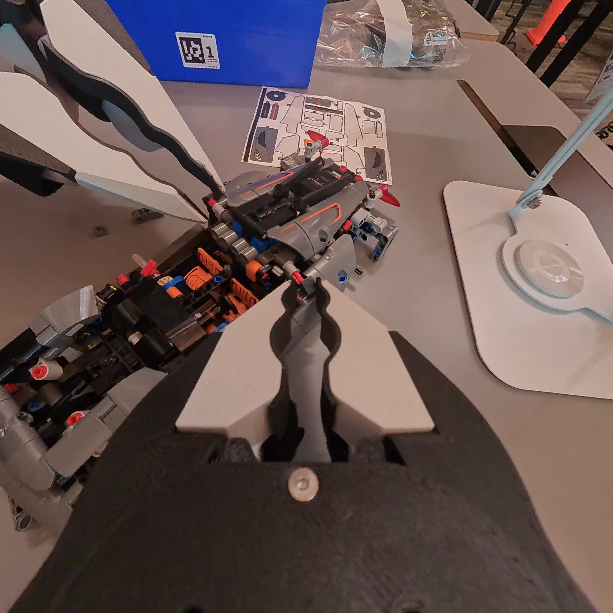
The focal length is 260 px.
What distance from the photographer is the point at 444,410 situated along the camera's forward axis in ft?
0.221

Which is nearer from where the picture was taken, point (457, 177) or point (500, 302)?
point (500, 302)

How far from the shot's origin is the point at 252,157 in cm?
26.9

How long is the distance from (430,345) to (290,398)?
116 millimetres

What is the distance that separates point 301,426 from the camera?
0.538 ft

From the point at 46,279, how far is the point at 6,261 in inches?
1.34

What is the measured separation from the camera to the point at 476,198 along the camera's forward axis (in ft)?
0.919

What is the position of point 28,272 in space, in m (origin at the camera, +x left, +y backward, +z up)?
(0.200, -0.185, 0.025)

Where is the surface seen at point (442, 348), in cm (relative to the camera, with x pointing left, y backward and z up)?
(-10.6, -20.0, -3.3)

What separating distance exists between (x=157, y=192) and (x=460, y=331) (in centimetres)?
23.4

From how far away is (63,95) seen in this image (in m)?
0.143

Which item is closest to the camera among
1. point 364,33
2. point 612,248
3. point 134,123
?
point 134,123

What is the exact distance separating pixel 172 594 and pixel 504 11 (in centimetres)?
393.7

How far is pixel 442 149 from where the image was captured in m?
0.320

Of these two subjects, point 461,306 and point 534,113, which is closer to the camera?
point 461,306

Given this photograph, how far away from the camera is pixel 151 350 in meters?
0.134

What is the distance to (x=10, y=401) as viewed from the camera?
118 millimetres

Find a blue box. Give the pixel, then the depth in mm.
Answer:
(231, 40), 282 mm
